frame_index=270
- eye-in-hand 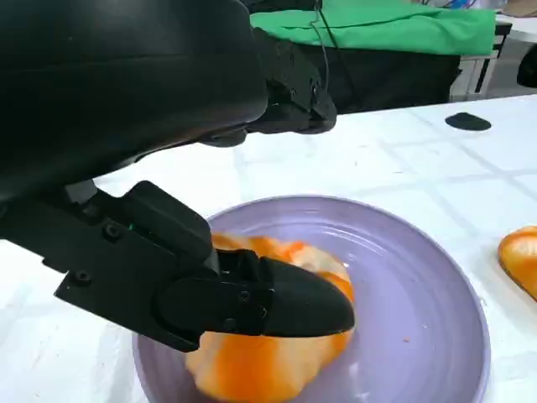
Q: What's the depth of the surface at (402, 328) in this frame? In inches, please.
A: 7.9
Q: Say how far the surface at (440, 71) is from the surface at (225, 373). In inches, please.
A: 28.4
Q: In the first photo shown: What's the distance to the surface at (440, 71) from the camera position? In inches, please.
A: 26.1
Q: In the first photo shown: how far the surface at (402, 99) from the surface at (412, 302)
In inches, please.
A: 22.9
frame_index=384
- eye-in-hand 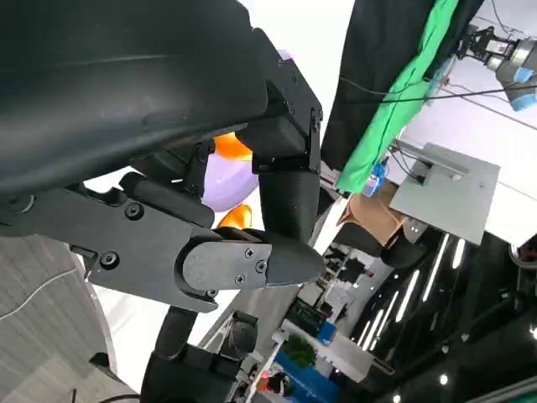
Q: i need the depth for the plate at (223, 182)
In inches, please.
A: 16.8
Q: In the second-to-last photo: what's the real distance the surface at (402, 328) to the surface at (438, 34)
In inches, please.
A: 24.3
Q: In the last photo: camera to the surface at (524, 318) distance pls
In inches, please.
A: 117.2
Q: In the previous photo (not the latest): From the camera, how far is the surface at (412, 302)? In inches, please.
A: 8.5
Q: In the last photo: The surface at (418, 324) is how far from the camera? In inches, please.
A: 189.8
